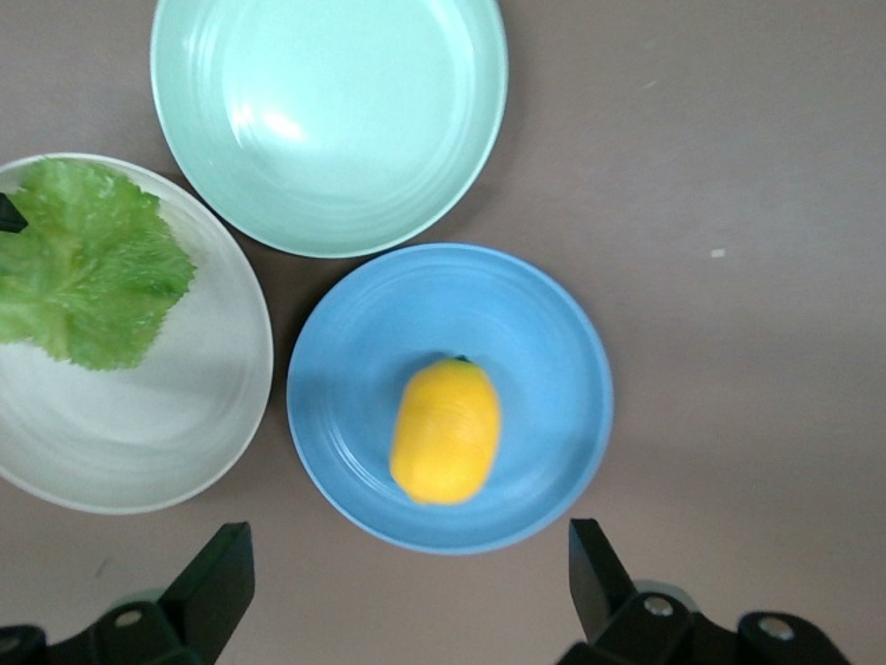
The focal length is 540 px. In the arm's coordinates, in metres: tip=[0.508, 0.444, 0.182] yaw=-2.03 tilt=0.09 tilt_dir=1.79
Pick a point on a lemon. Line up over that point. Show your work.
Lemon: at (447, 430)
Going straight down, the gripper lands at: (442, 399)
Error right in the image ≈ 0.002 m
Error up in the image ≈ -0.016 m
Image right, in the arm's axes = (cos(yaw), sin(yaw)) = (cos(-2.03), sin(-2.03)) = (-0.443, -0.896)
Image up, in the arm's axes = (-sin(yaw), cos(yaw)) = (0.896, -0.443)
Move = error right * image right + error up * image up = 0.002 * (-0.443, -0.896) + (-0.016) * (0.896, -0.443) = (-0.015, 0.005) m
Target = tip + move = (0.508, 0.444) + (-0.015, 0.005) = (0.493, 0.449) m
Distance to move = sqrt((-0.015)^2 + 0.005^2) = 0.016 m
Already lined up (within 0.02 m)? 0.016 < 0.02, so yes
